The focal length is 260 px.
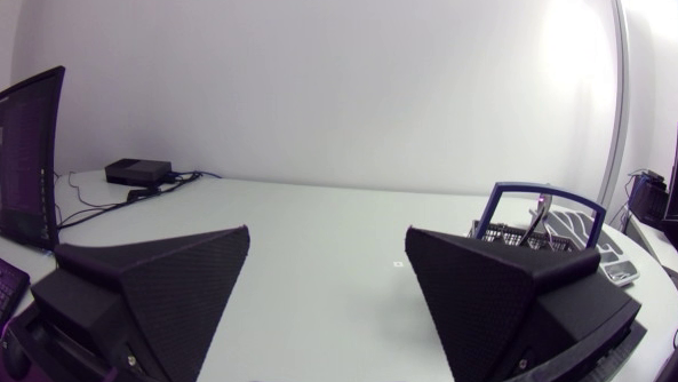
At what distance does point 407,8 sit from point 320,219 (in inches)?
25.64

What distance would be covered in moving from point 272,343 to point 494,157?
87.6 cm

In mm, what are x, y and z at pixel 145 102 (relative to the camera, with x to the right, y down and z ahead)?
(-676, -297, 682)

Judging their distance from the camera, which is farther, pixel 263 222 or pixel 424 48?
pixel 424 48

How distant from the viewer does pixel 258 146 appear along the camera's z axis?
0.766 meters

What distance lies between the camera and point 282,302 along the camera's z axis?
35.6 centimetres

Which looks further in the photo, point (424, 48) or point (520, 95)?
point (520, 95)

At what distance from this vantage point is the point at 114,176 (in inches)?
24.32

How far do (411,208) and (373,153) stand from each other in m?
0.206

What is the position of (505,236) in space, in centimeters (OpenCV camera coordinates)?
(28.4, 8.2, 37.2)

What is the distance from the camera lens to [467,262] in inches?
2.78

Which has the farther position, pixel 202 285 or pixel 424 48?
pixel 424 48

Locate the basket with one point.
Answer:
(558, 243)

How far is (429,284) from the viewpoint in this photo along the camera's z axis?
9.3 cm

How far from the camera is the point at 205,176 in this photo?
0.786 m

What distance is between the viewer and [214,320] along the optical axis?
0.078 metres

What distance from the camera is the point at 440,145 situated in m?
0.780

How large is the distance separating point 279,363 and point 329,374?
61 mm
